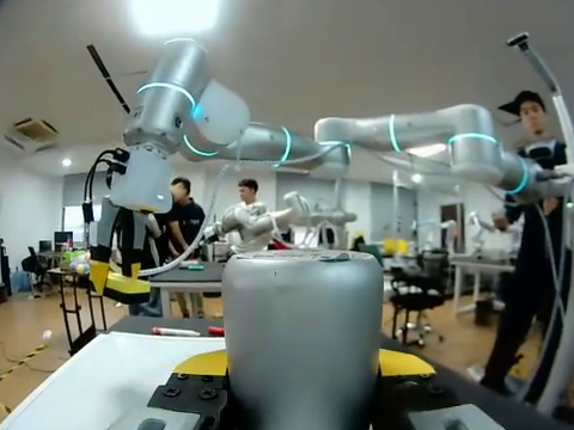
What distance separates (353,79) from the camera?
93.16 inches

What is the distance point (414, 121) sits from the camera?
0.54 metres

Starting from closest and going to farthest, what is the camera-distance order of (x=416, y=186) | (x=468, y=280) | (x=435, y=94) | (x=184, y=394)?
(x=184, y=394) → (x=435, y=94) → (x=468, y=280) → (x=416, y=186)

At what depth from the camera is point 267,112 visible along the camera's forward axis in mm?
3203

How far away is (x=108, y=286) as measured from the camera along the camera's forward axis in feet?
0.89

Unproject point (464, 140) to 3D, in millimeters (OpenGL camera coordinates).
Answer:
(390, 182, -451)

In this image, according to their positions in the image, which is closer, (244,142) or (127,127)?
(127,127)

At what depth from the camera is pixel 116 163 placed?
27.2cm

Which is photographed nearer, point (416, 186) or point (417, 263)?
point (417, 263)

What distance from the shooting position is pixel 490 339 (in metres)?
1.68

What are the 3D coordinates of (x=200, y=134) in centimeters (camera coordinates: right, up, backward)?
(-14.5, 13.7, -39.2)

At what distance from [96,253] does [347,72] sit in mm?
2635

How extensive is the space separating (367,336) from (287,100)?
318.7 centimetres

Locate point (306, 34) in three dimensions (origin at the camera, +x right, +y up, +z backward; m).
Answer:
(0.125, 1.542, -1.737)

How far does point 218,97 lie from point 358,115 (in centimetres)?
314.8

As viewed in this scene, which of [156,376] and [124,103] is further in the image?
[124,103]

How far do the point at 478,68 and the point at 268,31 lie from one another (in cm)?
198.4

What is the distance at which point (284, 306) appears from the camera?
0.06 metres

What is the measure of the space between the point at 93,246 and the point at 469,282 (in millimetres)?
5003

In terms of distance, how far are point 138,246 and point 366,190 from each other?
4.97 metres

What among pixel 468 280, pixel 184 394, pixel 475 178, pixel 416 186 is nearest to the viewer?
pixel 184 394

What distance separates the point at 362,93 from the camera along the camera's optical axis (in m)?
2.61

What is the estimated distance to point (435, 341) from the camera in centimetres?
195.9
